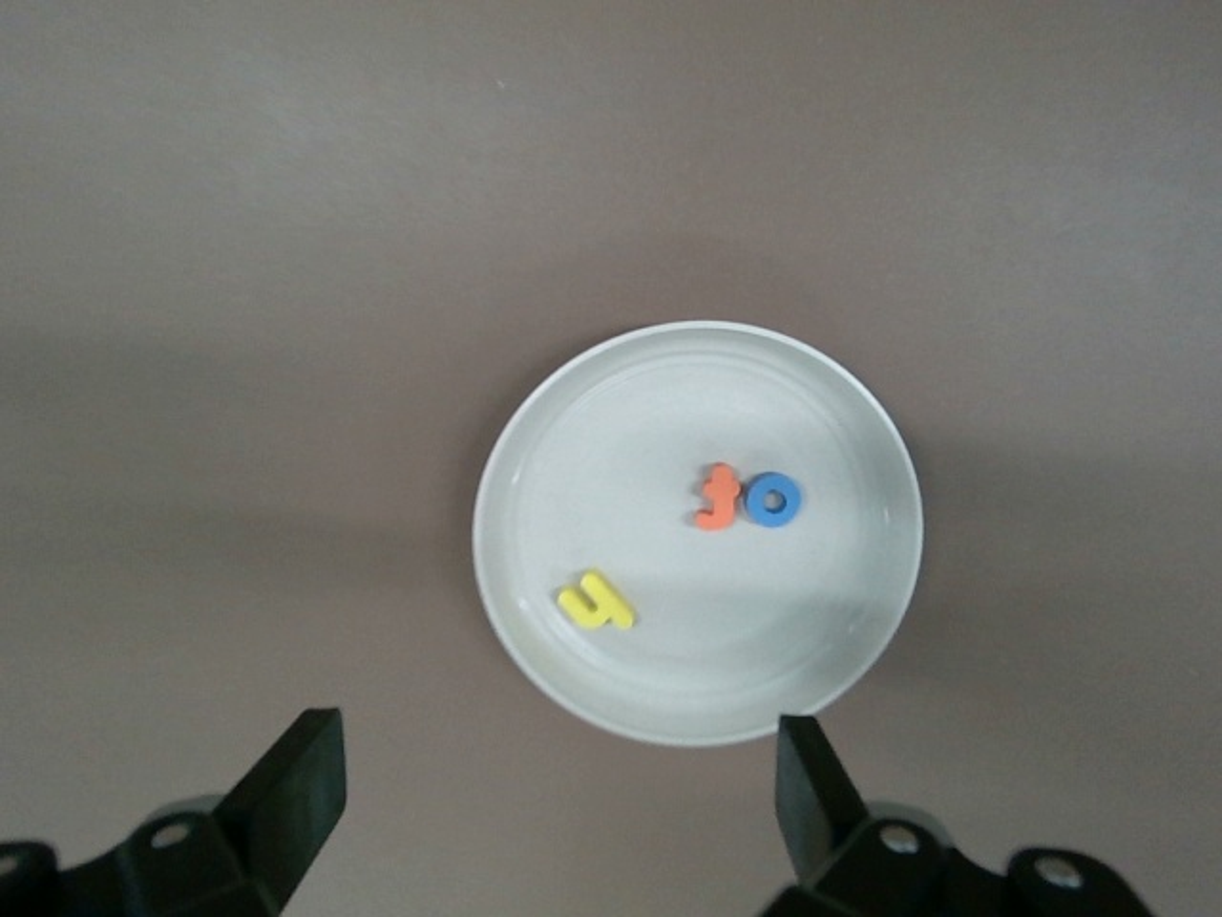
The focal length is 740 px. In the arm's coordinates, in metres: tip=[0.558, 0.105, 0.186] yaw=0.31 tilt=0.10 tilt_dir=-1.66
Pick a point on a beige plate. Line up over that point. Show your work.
Beige plate: at (631, 411)
Where the gripper would land: (604, 505)
Gap right in the picture ≈ 0.013 m
Gap up in the picture ≈ 0.044 m
Picture right, in the arm's axes = (cos(yaw), sin(yaw)) = (cos(0.31), sin(0.31)) = (0.952, 0.305)
Picture up, in the arm's axes = (-sin(yaw), cos(yaw)) = (-0.305, 0.952)
Move = gap right * picture right + gap up * picture up = 0.013 * (0.952, 0.305) + 0.044 * (-0.305, 0.952) = (-0.001, 0.046) m
Goal = tip + move = (0.558, 0.105) + (-0.001, 0.046) = (0.557, 0.151) m
Length of the move = sqrt((-0.001)^2 + 0.046^2) = 0.046 m
Lined up already (within 0.02 m)? 0.046 >= 0.02, so no
